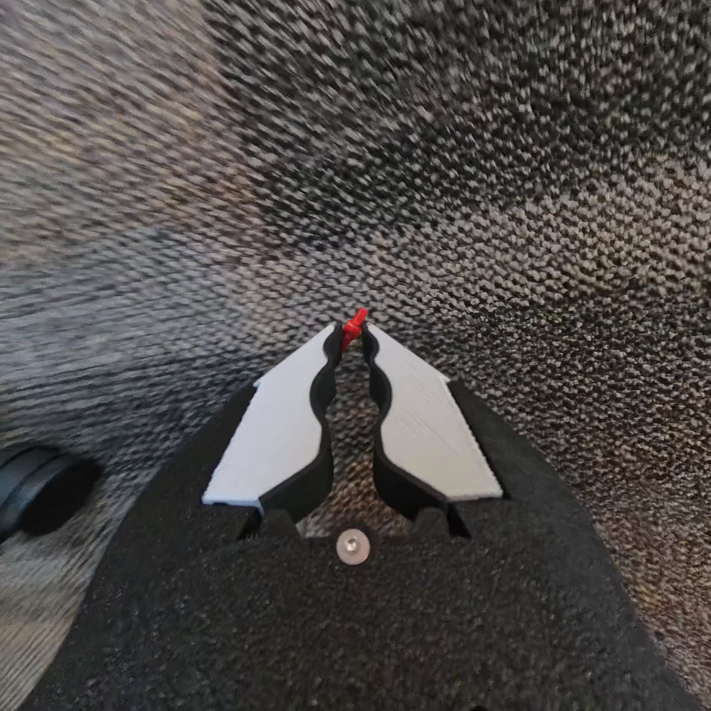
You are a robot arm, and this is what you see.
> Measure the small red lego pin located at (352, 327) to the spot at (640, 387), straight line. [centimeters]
20.5 cm
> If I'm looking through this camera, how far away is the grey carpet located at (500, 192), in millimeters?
176 mm
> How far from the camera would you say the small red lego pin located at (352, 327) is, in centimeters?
16.0 cm
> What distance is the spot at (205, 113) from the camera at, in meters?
0.172 m
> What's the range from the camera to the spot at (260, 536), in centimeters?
5.8 cm
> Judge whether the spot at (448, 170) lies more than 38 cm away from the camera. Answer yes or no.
No
